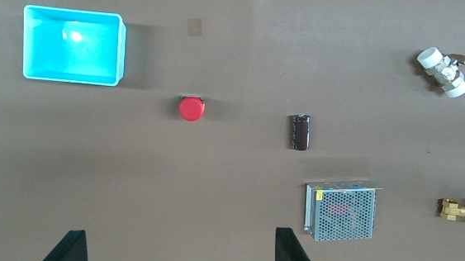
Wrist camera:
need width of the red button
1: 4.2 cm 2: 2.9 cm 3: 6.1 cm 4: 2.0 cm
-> 1
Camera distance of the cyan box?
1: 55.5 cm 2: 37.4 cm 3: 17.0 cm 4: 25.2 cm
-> 1
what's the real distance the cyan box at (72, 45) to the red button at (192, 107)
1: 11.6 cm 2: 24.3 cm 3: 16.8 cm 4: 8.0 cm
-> 2
